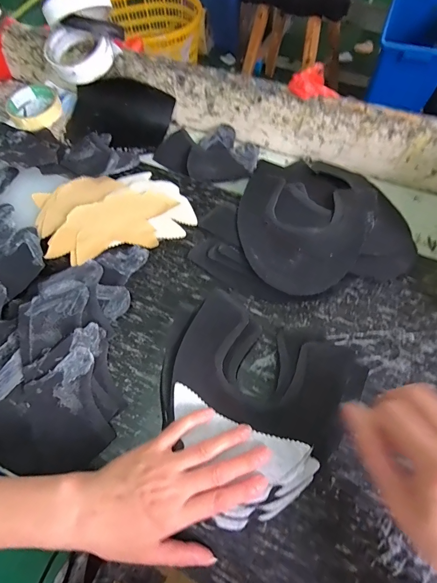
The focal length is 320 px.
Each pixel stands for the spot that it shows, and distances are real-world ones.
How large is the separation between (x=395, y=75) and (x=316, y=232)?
1.23 meters

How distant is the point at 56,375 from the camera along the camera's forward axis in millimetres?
340

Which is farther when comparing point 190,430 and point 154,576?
point 154,576

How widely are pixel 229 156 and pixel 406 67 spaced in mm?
1140

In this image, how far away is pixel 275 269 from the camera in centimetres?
37.4

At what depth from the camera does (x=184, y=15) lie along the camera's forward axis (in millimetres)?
1572

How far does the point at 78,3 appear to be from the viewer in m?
0.44

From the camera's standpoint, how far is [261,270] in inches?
14.76

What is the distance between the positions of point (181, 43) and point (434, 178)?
161.9 cm

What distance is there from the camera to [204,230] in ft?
1.37

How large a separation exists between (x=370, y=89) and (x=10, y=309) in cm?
146.3

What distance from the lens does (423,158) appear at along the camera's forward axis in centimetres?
42.6

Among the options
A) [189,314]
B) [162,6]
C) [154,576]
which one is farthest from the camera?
[162,6]

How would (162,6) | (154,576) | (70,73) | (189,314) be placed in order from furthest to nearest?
(162,6) → (70,73) → (154,576) → (189,314)

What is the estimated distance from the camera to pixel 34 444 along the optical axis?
334mm

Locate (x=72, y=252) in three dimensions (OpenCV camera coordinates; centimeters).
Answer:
(-18.4, -4.9, 40.2)

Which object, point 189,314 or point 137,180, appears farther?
point 137,180

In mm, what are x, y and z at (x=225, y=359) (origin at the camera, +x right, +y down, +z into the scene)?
(8, 73, 339)

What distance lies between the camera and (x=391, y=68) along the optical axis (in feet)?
3.91

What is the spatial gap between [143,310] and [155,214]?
133mm

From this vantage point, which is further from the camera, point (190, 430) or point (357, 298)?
point (357, 298)

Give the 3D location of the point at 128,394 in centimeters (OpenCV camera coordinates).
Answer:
(-9.7, 11.0, 34.5)

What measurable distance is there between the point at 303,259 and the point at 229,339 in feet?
0.42
